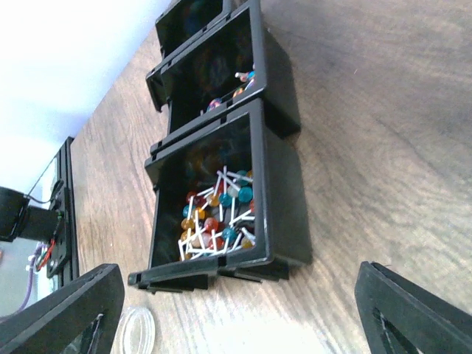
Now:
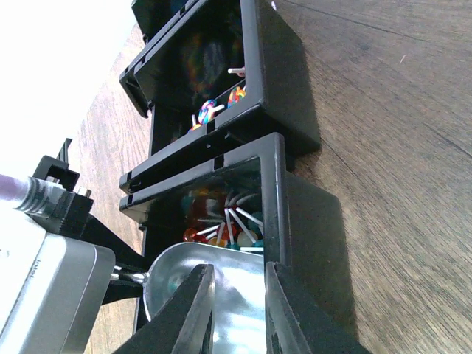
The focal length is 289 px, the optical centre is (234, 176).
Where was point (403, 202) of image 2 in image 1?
[352, 159]
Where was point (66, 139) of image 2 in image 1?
[67, 138]
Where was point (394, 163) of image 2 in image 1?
[348, 136]
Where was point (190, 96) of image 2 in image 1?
[200, 95]
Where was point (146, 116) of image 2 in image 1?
[160, 111]
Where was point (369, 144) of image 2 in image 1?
[332, 125]
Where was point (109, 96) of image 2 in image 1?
[118, 99]
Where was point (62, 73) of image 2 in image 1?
[73, 76]
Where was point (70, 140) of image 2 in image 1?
[72, 139]
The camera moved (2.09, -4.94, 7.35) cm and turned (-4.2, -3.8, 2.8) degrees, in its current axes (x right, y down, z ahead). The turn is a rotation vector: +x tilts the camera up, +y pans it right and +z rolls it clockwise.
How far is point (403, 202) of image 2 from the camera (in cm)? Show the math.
Same point in image 1: (352, 159)
Lens distortion: small
Without the rotation = (352, 159) rotated by (4.2, 3.8, -2.8) degrees = (375, 130)
Disparity in y = 130 - 202 = -72 px
Pixels from centre = 130 - 176 = -46 px
Depth = (focal length * move down - pixels from centre * move ahead) / disparity = (289 * (-4.94) - (-46) * 7.35) / (-72) = (-1427.66 - (-338.1)) / (-72) = -1089.56 / (-72) = 15.1 cm
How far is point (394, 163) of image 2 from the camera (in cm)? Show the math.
Same point in image 1: (348, 136)
Lens distortion: small
Without the rotation = (348, 136) rotated by (4.2, 3.8, -2.8) degrees = (370, 106)
Disparity in y = 106 - 163 = -57 px
Pixels from centre = 106 - 176 = -70 px
Depth = (focal length * move down - pixels from centre * move ahead) / disparity = (289 * (-4.94) - (-70) * 7.35) / (-57) = (-1427.66 - (-514.5)) / (-57) = -913.16 / (-57) = 16.0 cm
